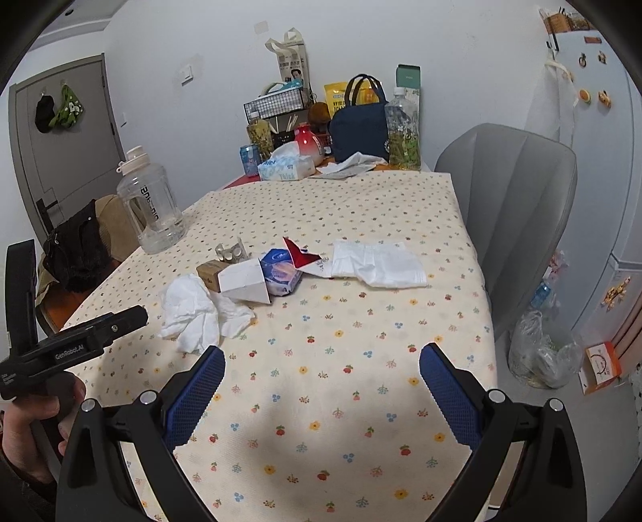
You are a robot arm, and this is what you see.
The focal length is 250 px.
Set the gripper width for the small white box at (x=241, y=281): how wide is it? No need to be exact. 5 centimetres
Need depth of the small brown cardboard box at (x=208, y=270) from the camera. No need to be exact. 28 centimetres
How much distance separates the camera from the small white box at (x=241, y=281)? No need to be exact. 24 centimetres
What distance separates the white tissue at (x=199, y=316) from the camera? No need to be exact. 23 centimetres
